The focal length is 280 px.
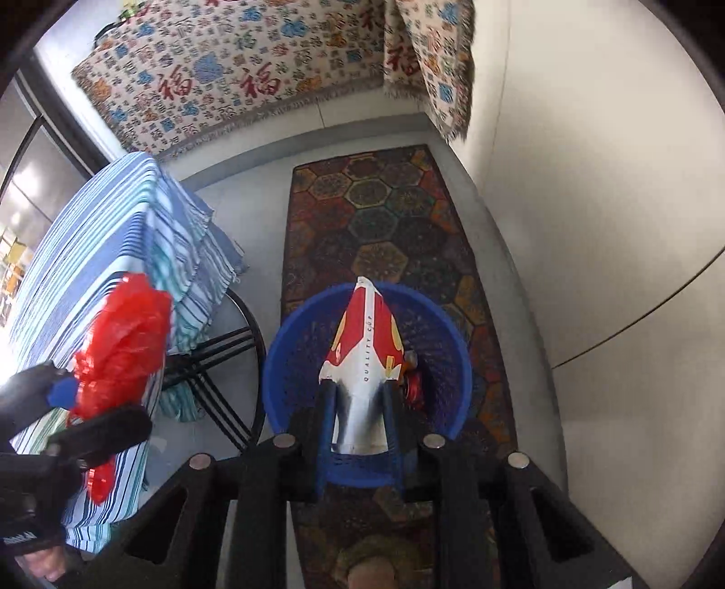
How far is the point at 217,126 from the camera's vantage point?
669 millimetres

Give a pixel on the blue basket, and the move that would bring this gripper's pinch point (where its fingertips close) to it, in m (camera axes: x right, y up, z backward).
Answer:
(444, 326), offset (0.106, 0.021, -0.199)

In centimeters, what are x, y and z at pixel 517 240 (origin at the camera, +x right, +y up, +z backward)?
(31.6, 14.6, -46.7)

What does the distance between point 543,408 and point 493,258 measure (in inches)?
14.86

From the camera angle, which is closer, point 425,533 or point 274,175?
point 425,533

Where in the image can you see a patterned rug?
[389,226]

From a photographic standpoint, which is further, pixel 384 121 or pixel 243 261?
pixel 384 121

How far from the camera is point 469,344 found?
0.554 metres

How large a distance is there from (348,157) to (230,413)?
0.849 m

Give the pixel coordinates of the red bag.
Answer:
(122,344)

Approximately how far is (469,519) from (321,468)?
42 mm

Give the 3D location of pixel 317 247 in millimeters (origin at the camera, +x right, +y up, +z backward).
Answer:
(-102, 175, -707)

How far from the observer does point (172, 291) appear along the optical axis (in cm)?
30.7

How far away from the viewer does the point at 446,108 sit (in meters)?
0.496

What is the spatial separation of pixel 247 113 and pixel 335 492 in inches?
42.36

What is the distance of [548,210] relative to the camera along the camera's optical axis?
13.37 inches

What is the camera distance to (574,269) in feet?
1.029

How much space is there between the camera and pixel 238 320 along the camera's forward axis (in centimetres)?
65.9

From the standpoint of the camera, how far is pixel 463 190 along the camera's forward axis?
0.718m

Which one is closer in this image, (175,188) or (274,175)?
(175,188)

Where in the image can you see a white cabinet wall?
(589,226)
